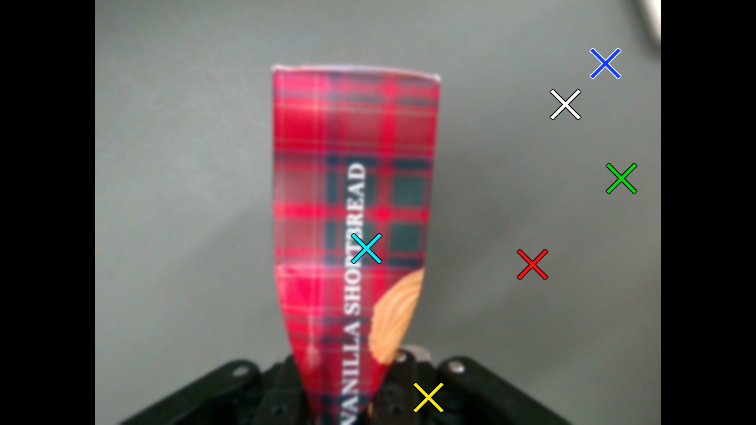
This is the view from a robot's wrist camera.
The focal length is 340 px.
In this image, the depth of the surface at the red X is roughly 346mm.
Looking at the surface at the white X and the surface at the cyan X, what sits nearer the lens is the surface at the cyan X.
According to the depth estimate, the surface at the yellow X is 105mm from the camera.
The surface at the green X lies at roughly 343mm from the camera.
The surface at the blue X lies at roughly 316mm from the camera.
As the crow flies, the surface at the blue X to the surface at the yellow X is 348mm.
